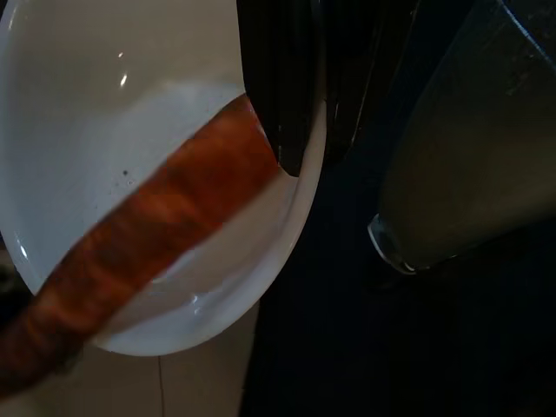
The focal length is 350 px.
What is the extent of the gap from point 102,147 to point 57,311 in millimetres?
80

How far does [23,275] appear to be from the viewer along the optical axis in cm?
13.6

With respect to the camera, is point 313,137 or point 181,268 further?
point 181,268

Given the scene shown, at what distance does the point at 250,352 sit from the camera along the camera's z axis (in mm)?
665

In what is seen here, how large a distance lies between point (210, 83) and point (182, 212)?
2.47 inches

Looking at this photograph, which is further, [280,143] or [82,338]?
[82,338]

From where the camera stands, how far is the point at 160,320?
0.126 meters

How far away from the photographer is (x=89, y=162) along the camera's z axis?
0.164 m

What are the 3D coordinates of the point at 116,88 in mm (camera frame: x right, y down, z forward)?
(-76, -60, 161)

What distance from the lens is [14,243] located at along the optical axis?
14.2 centimetres

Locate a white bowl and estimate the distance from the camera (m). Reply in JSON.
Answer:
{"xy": [130, 112], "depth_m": 0.163}

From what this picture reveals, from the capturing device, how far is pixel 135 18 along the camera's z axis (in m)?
0.145

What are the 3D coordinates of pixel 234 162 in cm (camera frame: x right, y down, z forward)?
(-1.4, -1.7, 11.1)

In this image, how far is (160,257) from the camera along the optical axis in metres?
0.127

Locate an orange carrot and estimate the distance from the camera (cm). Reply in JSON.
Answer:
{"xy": [164, 226], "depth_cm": 12.0}

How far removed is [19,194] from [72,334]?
2.82 inches

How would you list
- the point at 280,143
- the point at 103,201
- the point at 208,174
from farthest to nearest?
the point at 103,201 > the point at 208,174 > the point at 280,143

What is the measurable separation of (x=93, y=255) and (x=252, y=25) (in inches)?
4.04

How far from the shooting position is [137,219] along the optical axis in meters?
0.120
